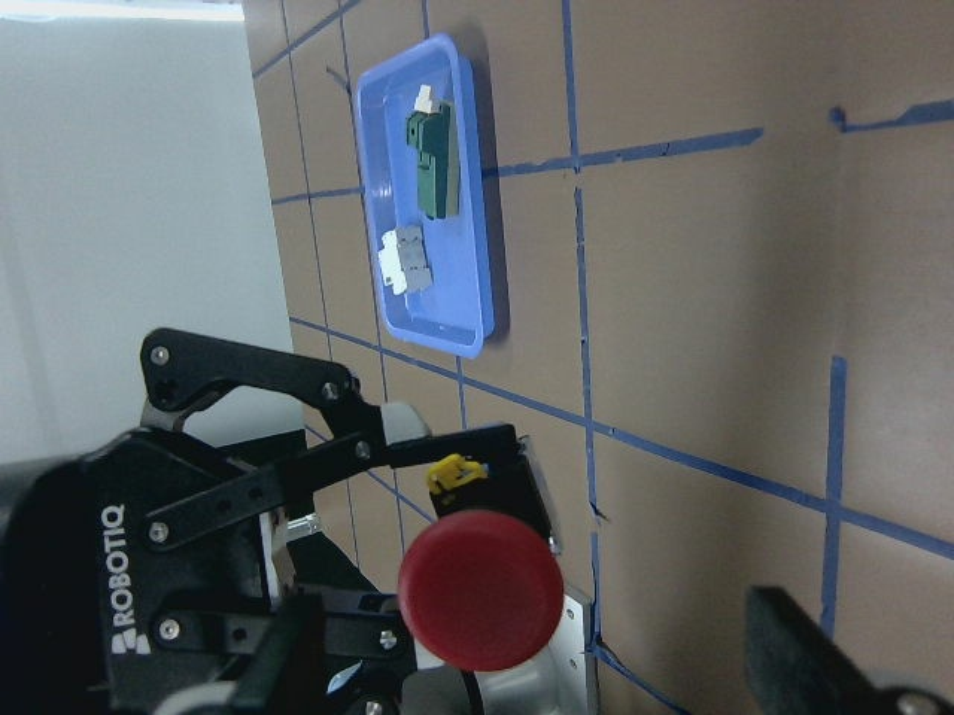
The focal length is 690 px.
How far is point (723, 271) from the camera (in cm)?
48.3
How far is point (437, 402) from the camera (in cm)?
91.1
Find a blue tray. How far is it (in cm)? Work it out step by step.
Position in the image: (449, 316)
Edges: (409, 49), (436, 347)
Span in the image = sqrt((436 - 409)^2 + (347 - 49)^2) = 299 px
True span: about 33.1 cm
Distance from the camera = focal length * true span / span in the image = 690 * 33.1 / 299 = 76.4 cm
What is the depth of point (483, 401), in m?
0.804
